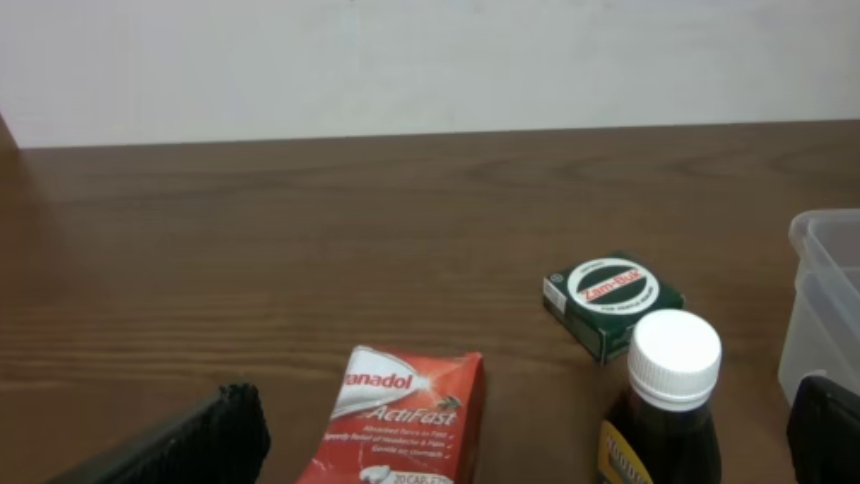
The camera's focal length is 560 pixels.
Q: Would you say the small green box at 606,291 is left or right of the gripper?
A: right
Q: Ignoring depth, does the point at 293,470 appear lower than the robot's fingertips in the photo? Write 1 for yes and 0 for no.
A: 1
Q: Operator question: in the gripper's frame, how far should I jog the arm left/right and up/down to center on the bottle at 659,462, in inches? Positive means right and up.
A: (2.1, -3.7)
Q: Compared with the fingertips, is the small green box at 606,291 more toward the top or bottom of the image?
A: top
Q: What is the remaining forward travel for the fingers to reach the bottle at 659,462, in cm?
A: 6.8
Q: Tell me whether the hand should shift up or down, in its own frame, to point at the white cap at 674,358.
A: down
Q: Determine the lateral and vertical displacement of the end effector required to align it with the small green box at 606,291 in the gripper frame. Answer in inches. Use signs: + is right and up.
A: (2.2, -4.8)
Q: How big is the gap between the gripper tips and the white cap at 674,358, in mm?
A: 102
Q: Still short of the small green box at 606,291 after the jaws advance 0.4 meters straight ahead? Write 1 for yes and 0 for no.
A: 0
